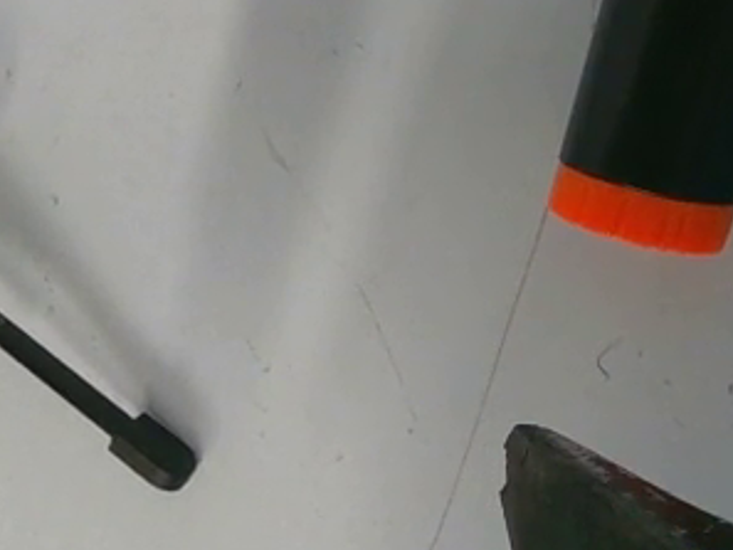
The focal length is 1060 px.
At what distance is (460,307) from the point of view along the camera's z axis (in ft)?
0.798

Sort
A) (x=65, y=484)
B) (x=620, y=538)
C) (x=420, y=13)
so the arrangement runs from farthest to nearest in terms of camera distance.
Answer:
(x=65, y=484) → (x=420, y=13) → (x=620, y=538)

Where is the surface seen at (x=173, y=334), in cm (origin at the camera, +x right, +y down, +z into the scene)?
(-5.1, 1.6, 27.7)

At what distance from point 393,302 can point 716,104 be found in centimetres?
8.7

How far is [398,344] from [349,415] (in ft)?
0.074

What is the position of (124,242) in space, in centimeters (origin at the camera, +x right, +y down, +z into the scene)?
(-6.5, -0.9, 28.1)

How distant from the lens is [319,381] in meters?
0.260

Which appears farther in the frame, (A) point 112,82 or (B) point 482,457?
(A) point 112,82

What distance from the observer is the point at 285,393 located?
0.869 ft

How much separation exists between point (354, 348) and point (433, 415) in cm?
2.4

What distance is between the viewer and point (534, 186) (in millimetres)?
233

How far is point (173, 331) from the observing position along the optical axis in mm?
277

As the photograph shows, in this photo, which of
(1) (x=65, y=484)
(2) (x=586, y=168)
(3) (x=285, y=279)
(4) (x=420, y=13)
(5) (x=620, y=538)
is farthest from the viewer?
(1) (x=65, y=484)

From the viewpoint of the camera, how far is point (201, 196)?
0.269m

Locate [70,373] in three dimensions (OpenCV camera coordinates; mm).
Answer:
(-81, 27, 280)

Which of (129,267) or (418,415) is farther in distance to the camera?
(129,267)

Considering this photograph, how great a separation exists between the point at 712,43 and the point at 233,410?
0.472 ft

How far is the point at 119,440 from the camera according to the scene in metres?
0.273

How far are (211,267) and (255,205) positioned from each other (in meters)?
0.021

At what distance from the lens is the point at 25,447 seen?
306 millimetres

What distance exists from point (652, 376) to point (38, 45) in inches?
7.07

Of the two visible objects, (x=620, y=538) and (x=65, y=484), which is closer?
(x=620, y=538)

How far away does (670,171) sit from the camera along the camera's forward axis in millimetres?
192
